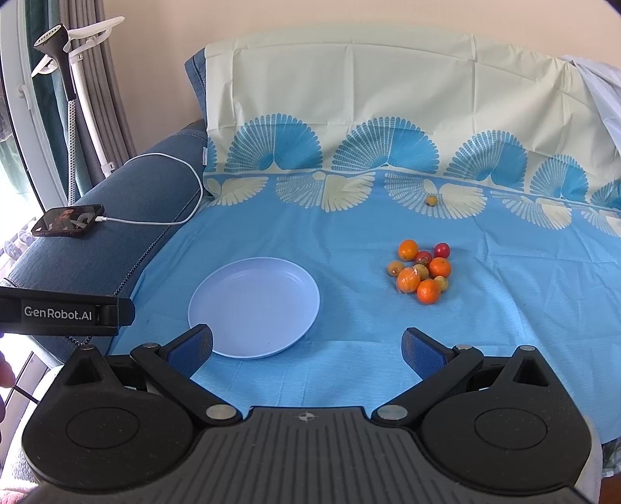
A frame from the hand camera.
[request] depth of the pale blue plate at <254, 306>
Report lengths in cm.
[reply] 42.7
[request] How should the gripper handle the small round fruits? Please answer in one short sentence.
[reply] It should grasp them one at a time with gentle pressure to avoid bruising them.
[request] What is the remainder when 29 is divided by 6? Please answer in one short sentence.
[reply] The remainder is 5.
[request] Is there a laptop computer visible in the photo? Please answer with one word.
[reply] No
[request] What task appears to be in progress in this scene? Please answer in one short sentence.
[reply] The gripper appears to be about to pick up items and place them on the empty plate.
